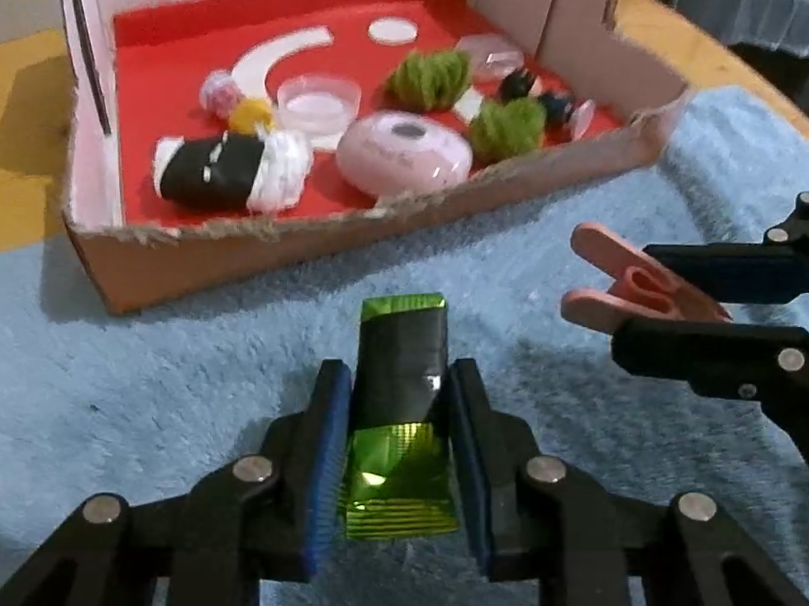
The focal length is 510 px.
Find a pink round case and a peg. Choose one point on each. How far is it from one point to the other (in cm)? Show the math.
Pink round case: at (402, 153), depth ~ 18.5 cm
Peg: at (612, 252), depth ~ 13.7 cm
Gap in the image plane ~ 7.0 cm
Depth gap = 18.5 - 13.7 = 4.8 cm
Straight-line distance = sqrt(gap in the image plane**2 + depth gap**2) = sqrt(7.0**2 + 4.8**2) = 8.5 cm
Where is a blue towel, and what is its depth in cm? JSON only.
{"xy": [67, 417], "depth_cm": 13.2}
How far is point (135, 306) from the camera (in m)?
0.16
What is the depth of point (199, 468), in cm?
13.1
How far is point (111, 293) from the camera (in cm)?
15.2
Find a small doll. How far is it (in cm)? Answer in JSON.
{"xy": [552, 101], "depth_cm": 23.6}
